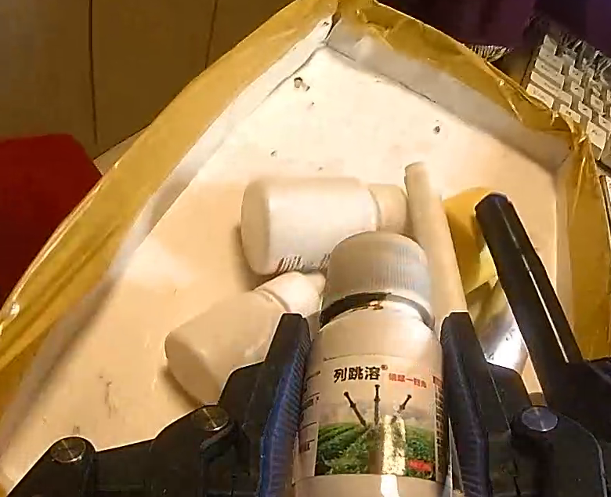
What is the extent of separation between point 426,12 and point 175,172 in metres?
0.230

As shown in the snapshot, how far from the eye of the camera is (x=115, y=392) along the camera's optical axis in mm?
141

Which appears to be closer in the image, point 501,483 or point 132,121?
point 501,483

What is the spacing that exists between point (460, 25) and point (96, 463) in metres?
0.316

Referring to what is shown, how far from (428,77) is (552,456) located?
9.65 inches

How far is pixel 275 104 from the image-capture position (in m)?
0.236

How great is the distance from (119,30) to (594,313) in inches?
38.52

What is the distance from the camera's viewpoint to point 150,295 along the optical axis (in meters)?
0.164

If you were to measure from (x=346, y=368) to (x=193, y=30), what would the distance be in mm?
1133

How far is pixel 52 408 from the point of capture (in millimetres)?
131

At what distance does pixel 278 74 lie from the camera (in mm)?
233

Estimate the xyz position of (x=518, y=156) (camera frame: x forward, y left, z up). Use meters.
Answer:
(0.272, -0.131, 0.056)

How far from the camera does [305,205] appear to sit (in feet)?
0.537

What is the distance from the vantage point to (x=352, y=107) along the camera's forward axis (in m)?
0.253

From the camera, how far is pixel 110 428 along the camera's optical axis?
134 millimetres

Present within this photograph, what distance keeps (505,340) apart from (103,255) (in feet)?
0.465

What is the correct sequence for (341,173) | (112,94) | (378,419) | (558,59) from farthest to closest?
(112,94) > (558,59) > (341,173) > (378,419)

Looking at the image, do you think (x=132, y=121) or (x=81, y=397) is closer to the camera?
(x=81, y=397)

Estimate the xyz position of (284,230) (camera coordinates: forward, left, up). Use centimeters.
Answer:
(16.1, 0.7, 0.6)

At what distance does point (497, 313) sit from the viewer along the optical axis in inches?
6.77

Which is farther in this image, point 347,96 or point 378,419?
point 347,96

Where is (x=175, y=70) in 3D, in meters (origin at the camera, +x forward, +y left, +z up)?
(1.108, 0.332, 0.431)

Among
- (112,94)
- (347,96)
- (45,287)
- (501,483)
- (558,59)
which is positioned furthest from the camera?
(112,94)
